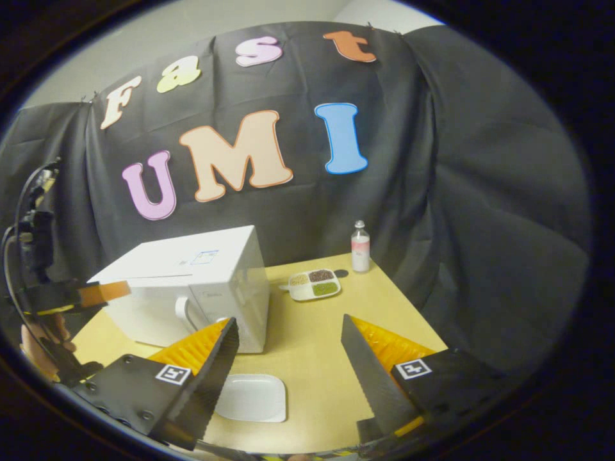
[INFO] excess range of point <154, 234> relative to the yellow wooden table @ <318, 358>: 33.1 cm
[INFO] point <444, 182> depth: 67.9 cm
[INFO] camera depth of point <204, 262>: 36.7 cm
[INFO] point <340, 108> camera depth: 61.7 cm
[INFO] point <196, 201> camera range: 68.0 cm
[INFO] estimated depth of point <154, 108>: 51.4 cm
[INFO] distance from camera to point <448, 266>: 73.2 cm
